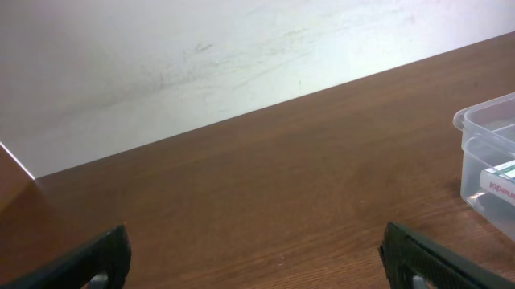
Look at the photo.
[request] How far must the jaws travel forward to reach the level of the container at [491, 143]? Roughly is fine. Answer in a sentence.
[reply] Only counting the approach direction, the container at [491, 143] is forward of the fingertip plane by 12 cm.
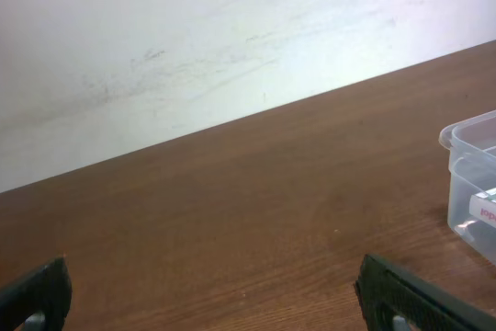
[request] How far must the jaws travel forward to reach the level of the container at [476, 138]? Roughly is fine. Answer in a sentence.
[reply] Only counting the approach direction, the container at [476, 138] is forward of the fingertip plane by 16 cm.
